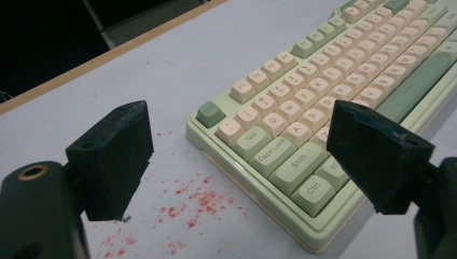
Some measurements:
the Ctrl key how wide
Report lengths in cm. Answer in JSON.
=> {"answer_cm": 2.3}
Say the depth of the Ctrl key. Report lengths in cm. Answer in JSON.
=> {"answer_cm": 13.9}
